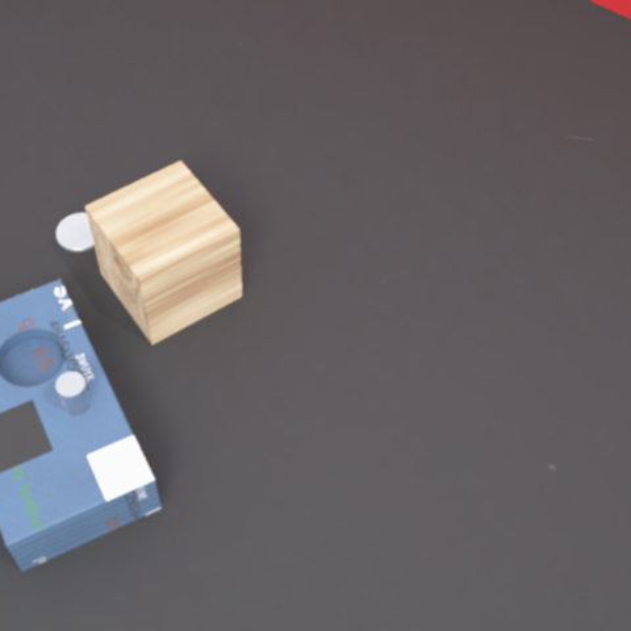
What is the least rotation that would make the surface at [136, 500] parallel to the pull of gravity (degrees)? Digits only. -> 0
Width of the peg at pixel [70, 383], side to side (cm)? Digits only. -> 1
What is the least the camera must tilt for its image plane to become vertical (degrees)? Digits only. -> 55
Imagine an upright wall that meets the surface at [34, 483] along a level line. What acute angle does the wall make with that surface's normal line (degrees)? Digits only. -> 0
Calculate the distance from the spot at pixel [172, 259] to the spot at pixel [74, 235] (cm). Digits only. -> 7
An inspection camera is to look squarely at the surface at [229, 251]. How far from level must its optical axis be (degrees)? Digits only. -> 0
